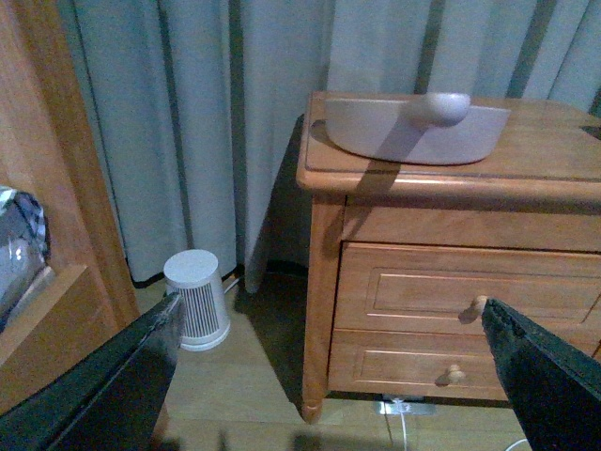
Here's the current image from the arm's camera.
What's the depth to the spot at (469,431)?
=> approximately 63.8 centimetres
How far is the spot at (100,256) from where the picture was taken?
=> approximately 42.9 centimetres
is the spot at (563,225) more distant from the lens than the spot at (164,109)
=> no
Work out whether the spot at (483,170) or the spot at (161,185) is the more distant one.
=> the spot at (161,185)
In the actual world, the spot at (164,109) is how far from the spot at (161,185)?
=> approximately 17.1 centimetres
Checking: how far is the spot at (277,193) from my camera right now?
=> approximately 84.2 centimetres
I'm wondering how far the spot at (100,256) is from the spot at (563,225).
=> approximately 53.6 centimetres
